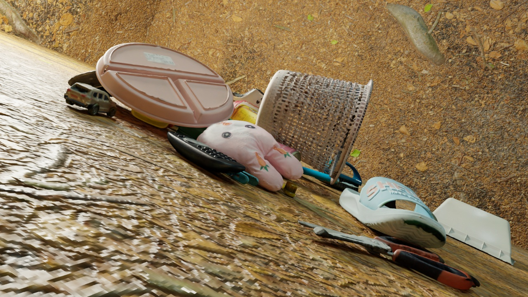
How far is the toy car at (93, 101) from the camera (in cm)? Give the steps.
Edges: (67, 89), (115, 112)
Actual span across the view ~ 7.5 cm
Span in the image = sqrt((115 - 67)**2 + (112 - 89)**2) = 53 px
Focal length ~ 380 px
Depth = focal length * actual span / span in the image = 380 * 7.5 / 53 = 53.8 cm
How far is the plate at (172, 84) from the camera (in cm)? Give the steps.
Edges: (97, 61), (231, 114)
Actual span across the view ~ 23.9 cm
Span in the image = sqrt((231 - 97)**2 + (114 - 61)**2) = 144 px
Depth = focal length * actual span / span in the image = 380 * 23.9 / 144 = 63.1 cm
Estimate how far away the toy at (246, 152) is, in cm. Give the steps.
Edges: (215, 123), (294, 179)
Actual span across the view ~ 14.1 cm
Span in the image = sqrt((294 - 215)**2 + (179 - 123)**2) = 97 px
Depth = focal length * actual span / span in the image = 380 * 14.1 / 97 = 55.2 cm
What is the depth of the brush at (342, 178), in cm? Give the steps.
Edges: (327, 185), (352, 165)
Actual span across the view ~ 8.2 cm
Span in the image = sqrt((352 - 327)**2 + (185 - 165)**2) = 32 px
Depth = focal length * actual span / span in the image = 380 * 8.2 / 32 = 97.4 cm
